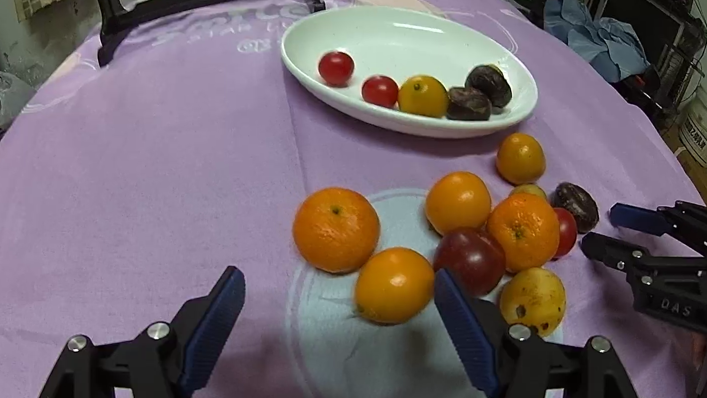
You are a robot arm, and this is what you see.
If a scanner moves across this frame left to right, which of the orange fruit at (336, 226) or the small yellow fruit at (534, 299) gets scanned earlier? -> the orange fruit
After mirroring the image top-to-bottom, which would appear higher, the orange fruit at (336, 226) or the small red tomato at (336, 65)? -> the orange fruit
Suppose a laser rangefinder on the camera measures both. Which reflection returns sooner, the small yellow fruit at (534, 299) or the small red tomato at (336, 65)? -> the small yellow fruit
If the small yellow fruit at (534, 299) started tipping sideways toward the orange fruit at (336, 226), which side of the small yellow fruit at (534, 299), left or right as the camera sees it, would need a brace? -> left
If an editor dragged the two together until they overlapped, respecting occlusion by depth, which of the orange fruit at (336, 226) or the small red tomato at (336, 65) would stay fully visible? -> the orange fruit
